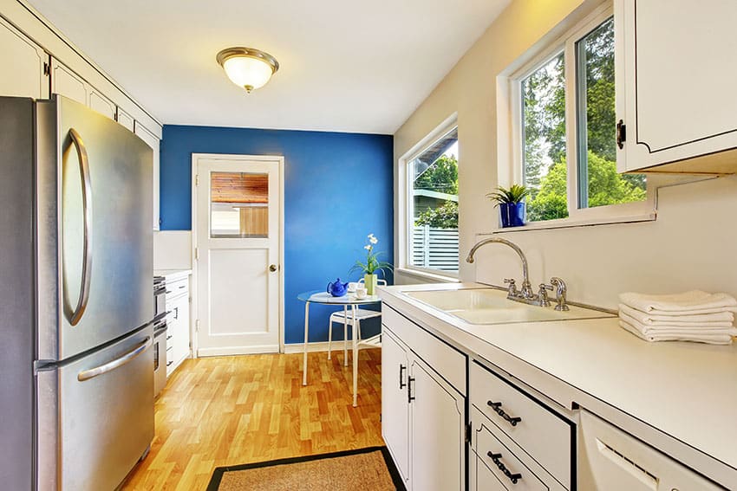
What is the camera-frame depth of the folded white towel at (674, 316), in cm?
85.6
